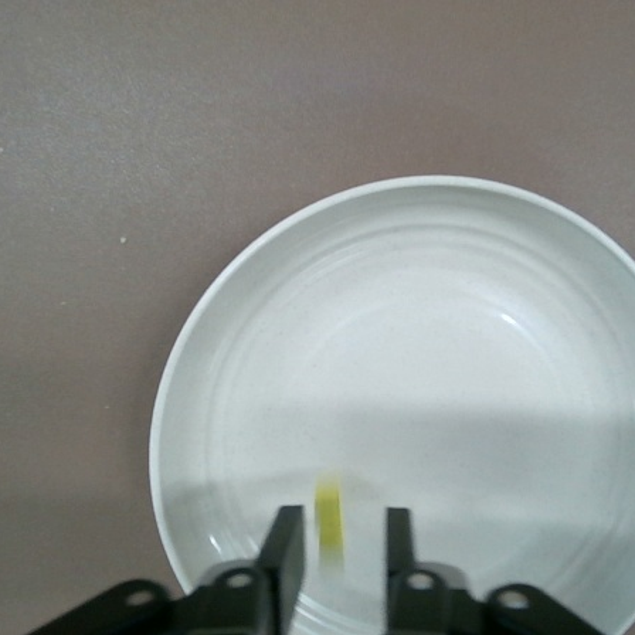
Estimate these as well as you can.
The estimated depth of the blurred yellow letter from the camera is twenty-one centimetres.
